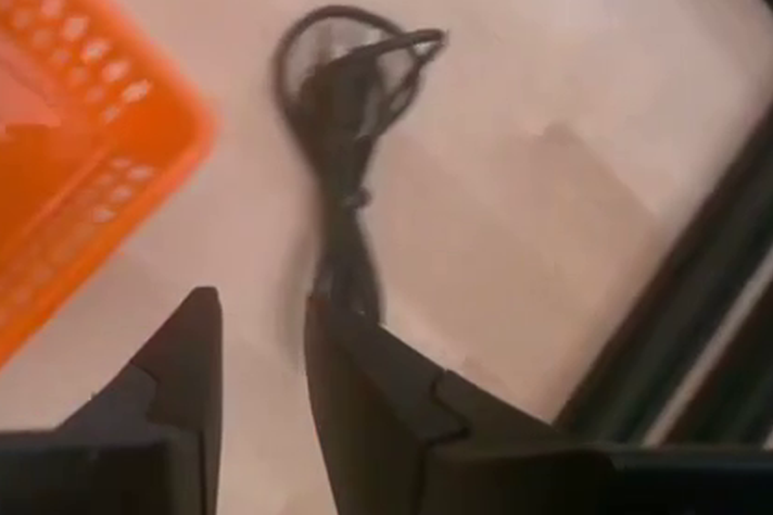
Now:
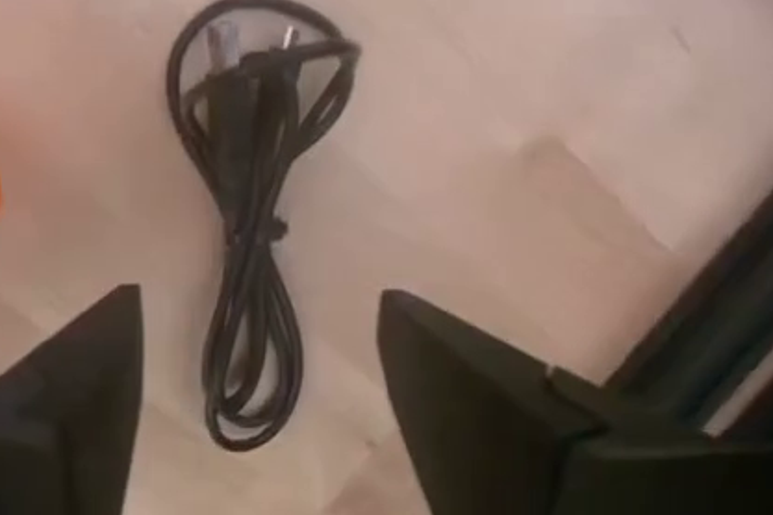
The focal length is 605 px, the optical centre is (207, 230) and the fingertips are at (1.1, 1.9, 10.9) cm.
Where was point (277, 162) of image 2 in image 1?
[365, 140]
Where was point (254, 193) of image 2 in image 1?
[349, 166]
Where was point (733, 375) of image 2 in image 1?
[713, 318]
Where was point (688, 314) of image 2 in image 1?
[675, 266]
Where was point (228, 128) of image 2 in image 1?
[334, 108]
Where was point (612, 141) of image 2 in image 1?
[606, 126]
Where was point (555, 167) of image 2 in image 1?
[565, 148]
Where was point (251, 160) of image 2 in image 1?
[347, 136]
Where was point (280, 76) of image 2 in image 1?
[374, 63]
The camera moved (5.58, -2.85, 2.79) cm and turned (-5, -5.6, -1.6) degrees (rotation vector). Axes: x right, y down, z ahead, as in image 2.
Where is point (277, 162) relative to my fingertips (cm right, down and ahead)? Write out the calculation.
Match in image 1: (365, 140)
Lens distortion: small
Corrected for the turn = (365, 140) rotated by (5, 5.6, 1.6) degrees = (437, 87)
Parallax in x = 437 - 277 = 160 px
Pixels from centre = 437 - 207 = 230 px
Depth = (focal length · move right - pixels from centre · move ahead) / parallax = (605 · 5.58 - 230 · 2.79) / 160 = (3375.9 - 641.7) / 160 = 2734.2 / 160 = 17.1 cm
Right of the camera = (x - centre x) · depth / focal length = (277 - 207) · 17.1 / 605 = 2.0 cm
Down from the camera = (y - centre y) · depth / focal length = (162 - 230) · 17.1 / 605 = -1.9 cm
From the fingertips = (right, down, depth) - fingertips = (2.0, -1.9, 17.1) - (1.1, 1.9, 10.9) = (0.9, -3.8, 6.2) cm
Would closing now pinch that exact spot? no
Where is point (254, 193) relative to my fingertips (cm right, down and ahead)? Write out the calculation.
Match in image 1: (349, 166)
Lens distortion: small
Corrected for the turn = (349, 166) rotated by (5, 5.6, 1.6) degrees = (418, 114)
Parallax in x = 418 - 254 = 164 px
Pixels from centre = 418 - 207 = 211 px
Depth = (focal length · move right - pixels from centre · move ahead) / parallax = (605 · 5.58 - 211 · 2.79) / 164 = (3375.9 - 588.69) / 164 = 2787.21 / 164 = 17.0 cm
Right of the camera = (x - centre x) · depth / focal length = (254 - 207) · 17.0 / 605 = 1.3 cm
Down from the camera = (y - centre y) · depth / focal length = (193 - 230) · 17.0 / 605 = -1.0 cm
From the fingertips = (right, down, depth) - fingertips = (1.3, -1.0, 17.0) - (1.1, 1.9, 10.9) = (0.2, -2.9, 6.1) cm
Would closing now pinch that exact spot? no
